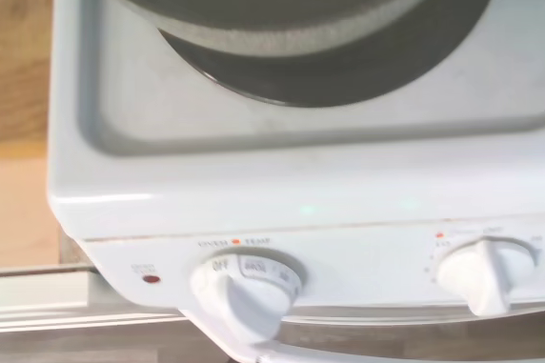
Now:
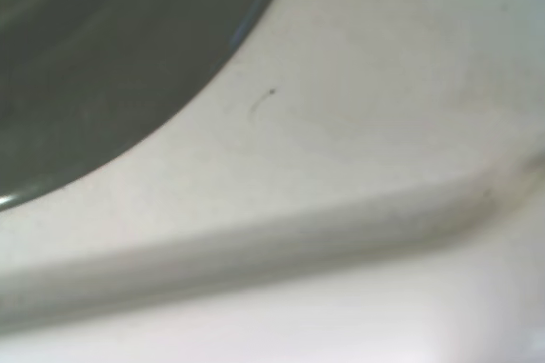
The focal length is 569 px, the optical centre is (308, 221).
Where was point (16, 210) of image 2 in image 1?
[352, 108]
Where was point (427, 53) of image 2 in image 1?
[522, 68]
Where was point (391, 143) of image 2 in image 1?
[504, 99]
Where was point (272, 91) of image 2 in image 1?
[458, 75]
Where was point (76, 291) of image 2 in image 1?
[373, 139]
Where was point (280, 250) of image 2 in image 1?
[456, 134]
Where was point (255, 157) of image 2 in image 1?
[449, 98]
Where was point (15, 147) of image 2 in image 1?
[357, 83]
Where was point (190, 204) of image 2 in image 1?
[421, 113]
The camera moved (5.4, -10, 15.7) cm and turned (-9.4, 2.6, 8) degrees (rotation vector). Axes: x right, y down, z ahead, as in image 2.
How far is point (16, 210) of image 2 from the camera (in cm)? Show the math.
Match in image 1: (352, 108)
Lens distortion: small
With the camera's turn undone = (352, 108) rotated by (9.4, -2.6, -8) degrees = (304, 4)
Shift in x = 304 − 16 = 288 px
Pixels from centre = 304 − 308 = -4 px
Depth = (focal length × move right − pixels from centre × move ahead) ÷ shift = (569 × 5.4 − (-4) × 15.7) ÷ 288 = (3072.6 − (-62.8)) ÷ 288 = 3135.4 ÷ 288 = 10.9 cm
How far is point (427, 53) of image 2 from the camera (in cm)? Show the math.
Match in image 1: (522, 68)
Lens distortion: small
With the camera's turn undone = (522, 68) rotated by (9.4, -2.6, -8) degrees = (475, -63)
Shift in y = -63 − 53 = -116 px
Pixels from centre = -63 − 221 = -284 px
Depth = (focal length × move down − pixels from centre × move ahead) ÷ shift = (569 × (-10) − (-284) × 15.7) ÷ (-116) = (-5690 − (-4458.8)) ÷ (-116) = -1231.2 ÷ (-116) = 10.6 cm
